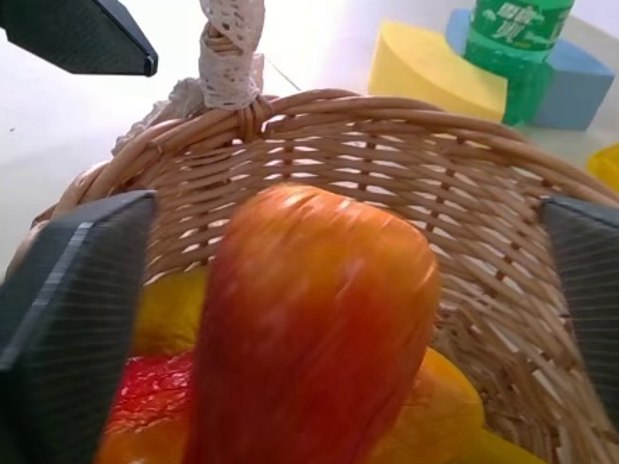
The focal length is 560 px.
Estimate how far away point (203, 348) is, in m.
0.104
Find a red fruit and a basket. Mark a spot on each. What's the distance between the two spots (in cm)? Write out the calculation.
Red fruit: at (323, 284), depth ~ 10.3 cm
Basket: at (465, 179), depth ~ 21.5 cm
Difference across the image ~ 6.5 cm
Depth difference = 21.5 - 10.3 = 11.2 cm
Straight-line distance = sqrt(difference across the image**2 + depth difference**2) = sqrt(6.5**2 + 11.2**2) = 12.9 cm
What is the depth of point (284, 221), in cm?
10.9
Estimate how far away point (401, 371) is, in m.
0.107
